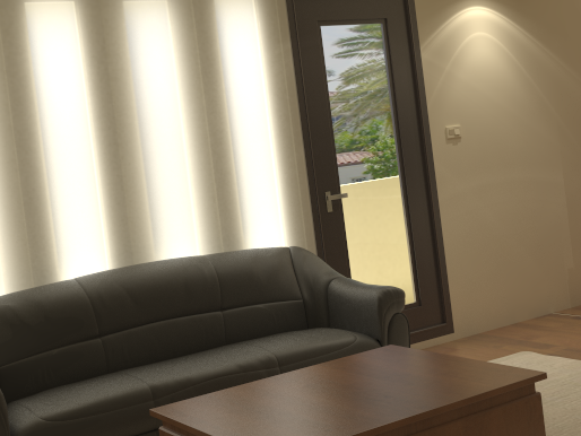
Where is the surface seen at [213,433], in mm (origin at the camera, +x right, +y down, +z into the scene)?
(-269, 760, 3646)

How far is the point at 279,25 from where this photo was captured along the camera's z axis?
6.20 metres

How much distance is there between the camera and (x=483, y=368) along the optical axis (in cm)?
399

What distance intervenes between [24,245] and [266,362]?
1.47 metres

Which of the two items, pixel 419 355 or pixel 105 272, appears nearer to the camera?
pixel 419 355

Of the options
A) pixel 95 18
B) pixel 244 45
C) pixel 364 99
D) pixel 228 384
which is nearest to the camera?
pixel 228 384

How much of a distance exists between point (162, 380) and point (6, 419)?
71cm

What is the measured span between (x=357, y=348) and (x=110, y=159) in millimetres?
1736

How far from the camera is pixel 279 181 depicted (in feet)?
20.3

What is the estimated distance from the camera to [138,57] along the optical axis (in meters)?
5.76

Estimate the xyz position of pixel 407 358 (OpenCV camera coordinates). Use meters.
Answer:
(0.51, 0.61, 4.37)

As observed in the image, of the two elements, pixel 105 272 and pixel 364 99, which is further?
pixel 364 99

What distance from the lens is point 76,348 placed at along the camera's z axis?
515 cm

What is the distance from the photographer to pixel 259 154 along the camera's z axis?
6133 mm

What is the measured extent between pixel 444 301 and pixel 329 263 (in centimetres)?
95

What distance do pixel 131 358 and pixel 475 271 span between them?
2720 millimetres

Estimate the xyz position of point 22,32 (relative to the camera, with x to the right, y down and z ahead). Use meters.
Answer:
(-1.42, -0.99, 5.45)

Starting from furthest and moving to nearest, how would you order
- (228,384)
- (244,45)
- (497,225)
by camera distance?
(497,225) > (244,45) > (228,384)

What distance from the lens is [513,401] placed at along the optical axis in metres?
3.74

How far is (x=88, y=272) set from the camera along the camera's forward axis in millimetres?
5630

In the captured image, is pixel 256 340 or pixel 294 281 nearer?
pixel 256 340

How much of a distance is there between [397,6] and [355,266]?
1774 millimetres

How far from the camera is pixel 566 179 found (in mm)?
7410
